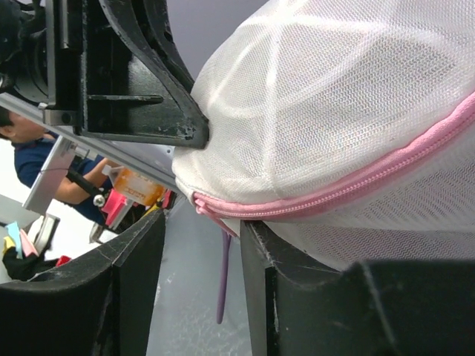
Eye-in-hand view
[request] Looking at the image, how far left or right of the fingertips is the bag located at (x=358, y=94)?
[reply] It comes to 5.4 cm to the right.
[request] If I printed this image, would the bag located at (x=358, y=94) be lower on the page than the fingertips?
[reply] No.
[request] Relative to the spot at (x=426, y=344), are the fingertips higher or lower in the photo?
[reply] The fingertips are higher in the photo.
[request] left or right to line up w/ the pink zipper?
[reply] It's right for the pink zipper.
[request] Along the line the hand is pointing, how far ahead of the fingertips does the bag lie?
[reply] I'd say 0.8 cm.
